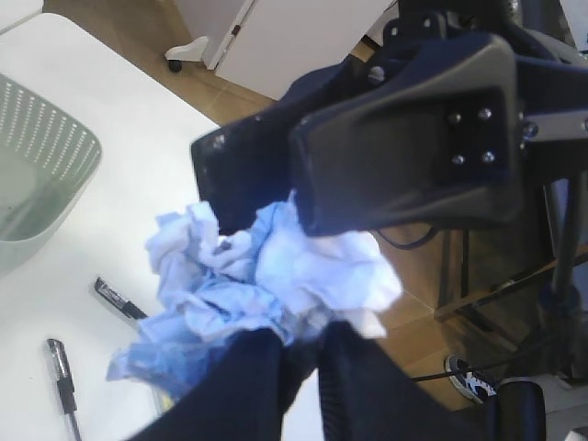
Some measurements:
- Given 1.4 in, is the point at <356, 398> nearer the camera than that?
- no
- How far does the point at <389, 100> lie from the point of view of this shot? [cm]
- Roughly 11.4 cm.
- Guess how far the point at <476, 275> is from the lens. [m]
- Somewhere near 2.308 m.
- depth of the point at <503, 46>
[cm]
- I'd say 11.9 cm.
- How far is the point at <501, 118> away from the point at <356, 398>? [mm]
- It comes to 88 mm.
